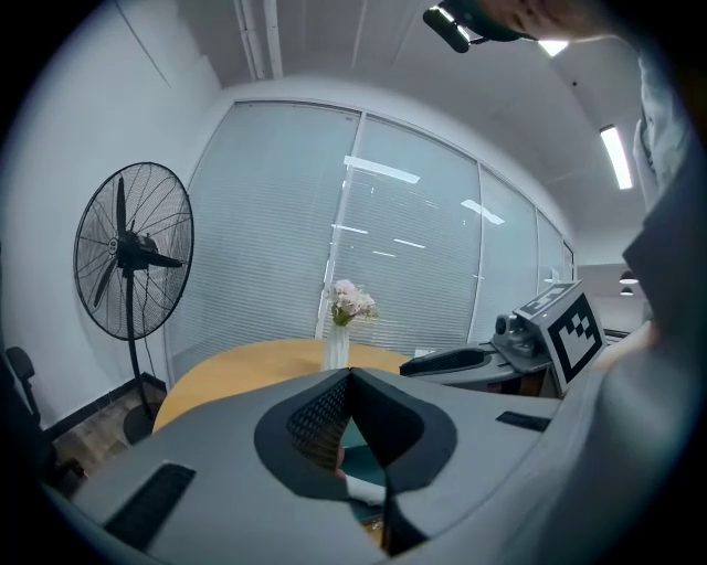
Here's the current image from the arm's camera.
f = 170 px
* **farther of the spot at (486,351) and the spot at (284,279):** The spot at (284,279).
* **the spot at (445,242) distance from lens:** 105.9 centimeters.
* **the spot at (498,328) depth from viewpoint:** 14.5 centimeters.
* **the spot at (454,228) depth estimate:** 107.4 centimeters.
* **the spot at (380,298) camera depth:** 98.5 centimeters.
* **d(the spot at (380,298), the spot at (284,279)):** 57.0 centimeters.
